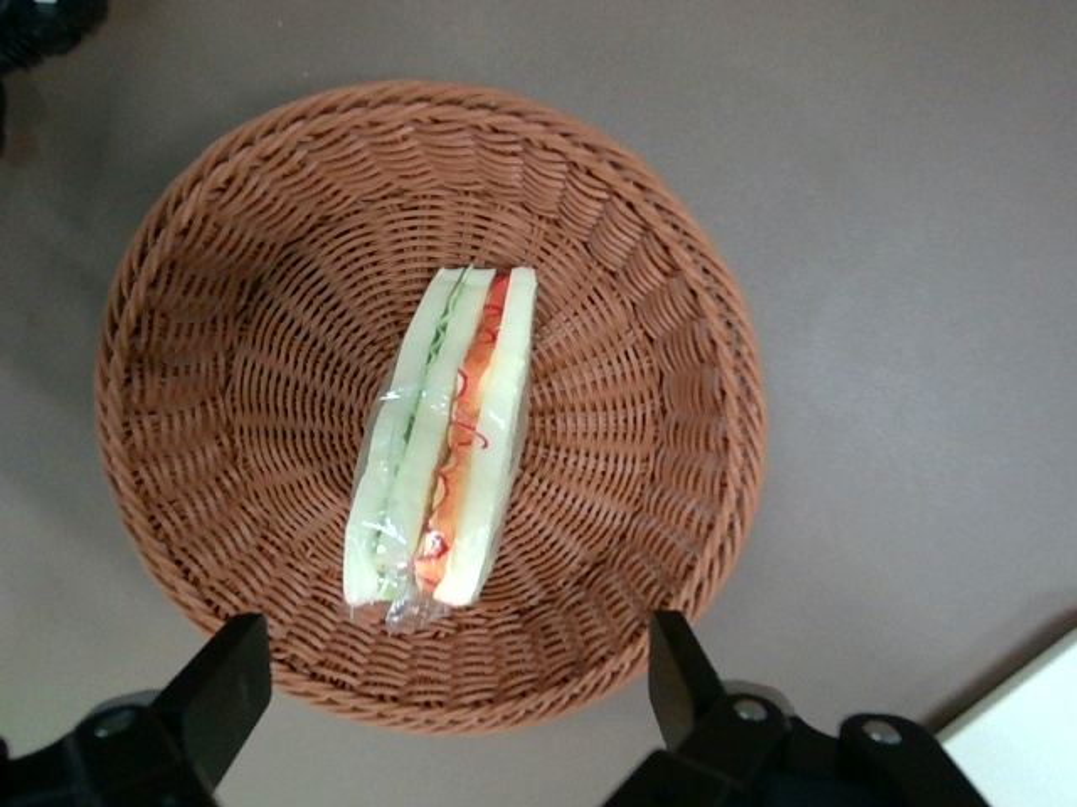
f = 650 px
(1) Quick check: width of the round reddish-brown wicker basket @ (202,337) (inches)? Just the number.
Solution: 11.4
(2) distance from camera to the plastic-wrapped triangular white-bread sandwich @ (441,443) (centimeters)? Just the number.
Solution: 23.2
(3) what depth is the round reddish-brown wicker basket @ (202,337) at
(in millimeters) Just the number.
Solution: 307
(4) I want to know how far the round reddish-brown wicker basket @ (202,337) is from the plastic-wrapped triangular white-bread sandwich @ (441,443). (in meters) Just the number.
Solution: 0.153
